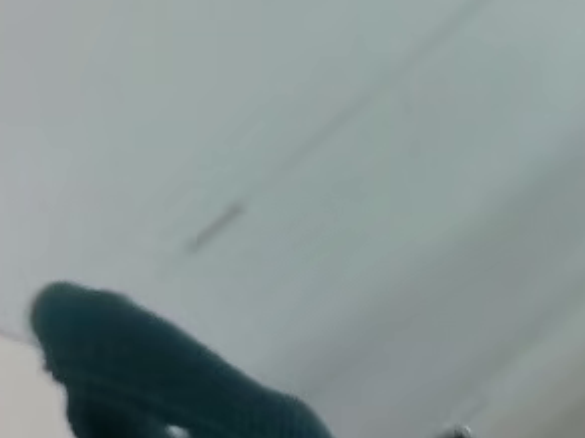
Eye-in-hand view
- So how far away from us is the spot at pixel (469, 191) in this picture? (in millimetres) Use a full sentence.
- The spot at pixel (469, 191) is at a depth of 943 millimetres.
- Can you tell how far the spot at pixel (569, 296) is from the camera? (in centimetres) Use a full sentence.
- The camera sees the spot at pixel (569, 296) at a depth of 128.7 centimetres.
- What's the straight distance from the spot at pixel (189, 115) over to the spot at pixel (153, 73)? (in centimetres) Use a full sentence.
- The direct distance between the spot at pixel (189, 115) and the spot at pixel (153, 73) works out to 5.1 centimetres.
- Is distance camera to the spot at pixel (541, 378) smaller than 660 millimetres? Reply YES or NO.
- NO
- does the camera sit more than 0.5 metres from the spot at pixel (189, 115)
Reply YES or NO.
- YES
